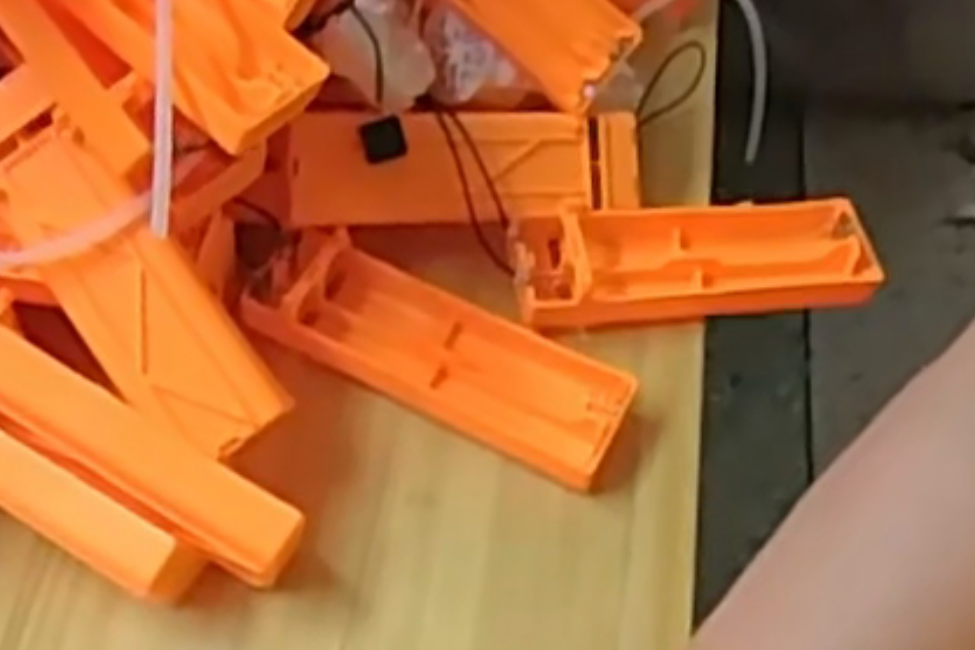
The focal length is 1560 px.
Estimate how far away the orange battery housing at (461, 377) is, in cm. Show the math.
Endpoints: (267, 263), (617, 439)
Physical size ≈ 10.9 cm
Size in the image = √((617 - 267)² + (439 - 263)²) = 392 px
Distance from the camera = focal length × physical size / size in the image = 1560 × 10.9 / 392 = 43.4 cm
